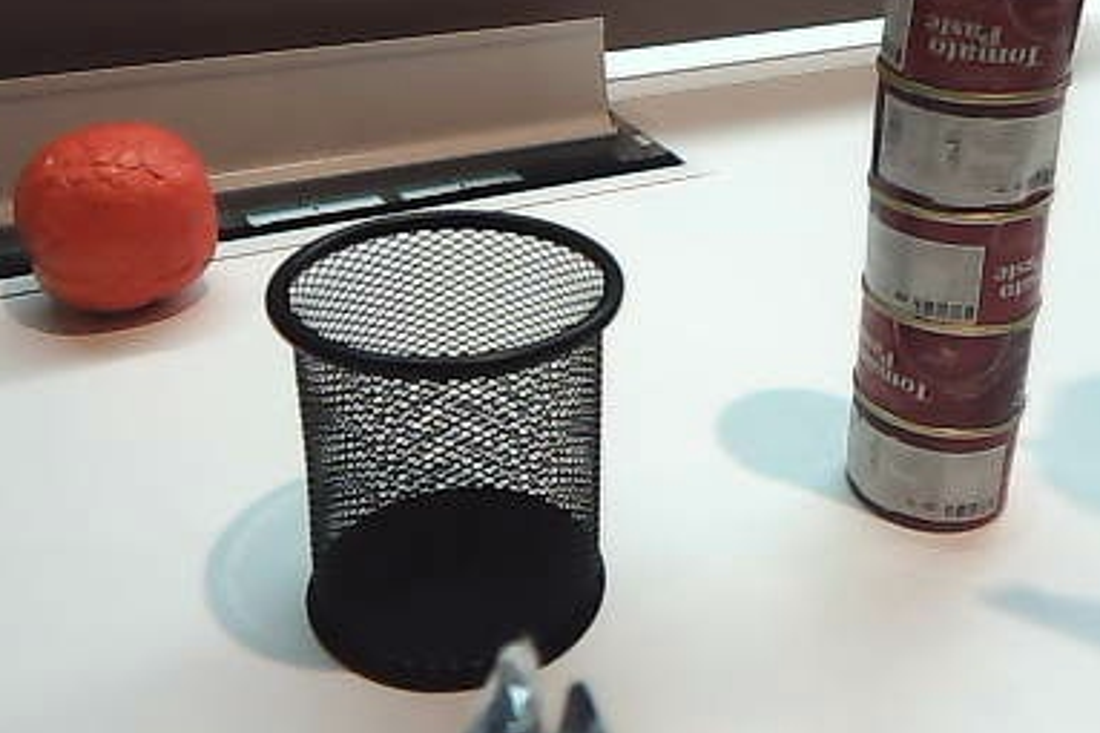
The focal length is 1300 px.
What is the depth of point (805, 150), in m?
0.70
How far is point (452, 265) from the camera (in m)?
0.38
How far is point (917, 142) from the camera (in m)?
0.36
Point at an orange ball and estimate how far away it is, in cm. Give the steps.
Pixel: (116, 217)
Edge pixels: (86, 128), (151, 312)
Span in the image = √((151 − 86)² + (312 − 128)²) = 195 px
Real span ≈ 7.5 cm
Distance = focal length × real span ÷ span in the image = 1300 × 7.5 ÷ 195 = 50.0 cm
